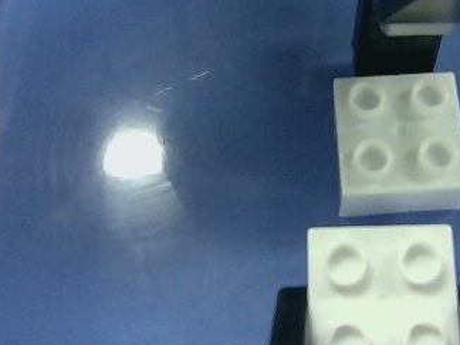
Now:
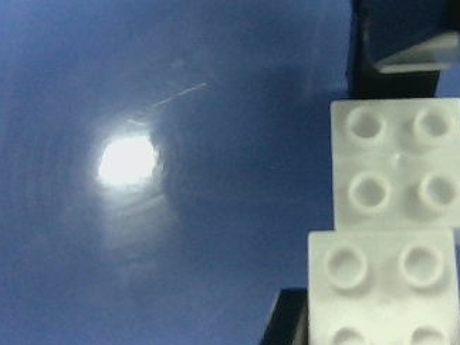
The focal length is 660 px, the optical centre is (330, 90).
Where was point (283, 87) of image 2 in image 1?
[286, 73]
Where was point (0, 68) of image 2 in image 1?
[22, 53]
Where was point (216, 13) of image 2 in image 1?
[225, 3]
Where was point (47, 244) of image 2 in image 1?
[65, 216]
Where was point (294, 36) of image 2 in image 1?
[298, 25]
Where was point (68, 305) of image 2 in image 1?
[84, 272]
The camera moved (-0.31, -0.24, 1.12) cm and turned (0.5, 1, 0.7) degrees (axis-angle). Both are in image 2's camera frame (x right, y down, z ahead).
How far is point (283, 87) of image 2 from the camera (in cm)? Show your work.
In image 1: (286, 73)
Lens distortion: small
With the camera's turn undone = (286, 73) rotated by (-0.5, -1, -0.7) degrees = (274, 79)
Shift in x = 274 - 283 = -9 px, too small to triangulate
Estimated depth ≈ 18.3 cm
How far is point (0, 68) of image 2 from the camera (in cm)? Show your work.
In image 1: (22, 53)
Lens distortion: small
With the camera's turn undone = (22, 53) rotated by (-0.5, -1, -0.7) degrees = (8, 62)
Shift in x = 8 - 0 = 8 px, too small to triangulate
Estimated depth ≈ 18.8 cm
